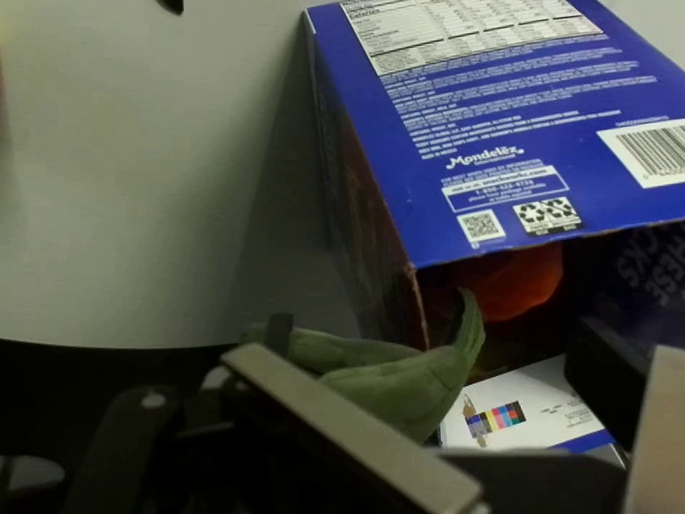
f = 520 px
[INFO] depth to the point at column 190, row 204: 43 cm
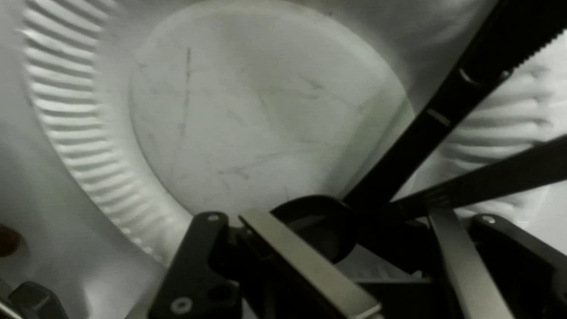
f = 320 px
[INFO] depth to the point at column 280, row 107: 15 cm
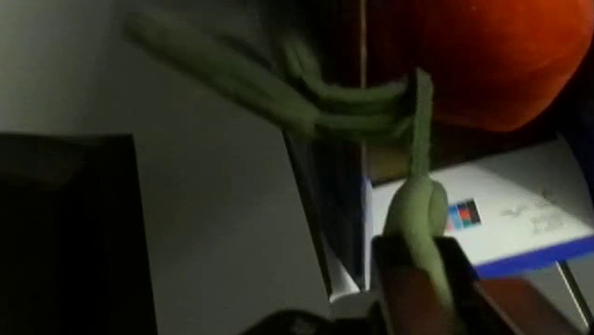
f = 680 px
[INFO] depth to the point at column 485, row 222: 40 cm
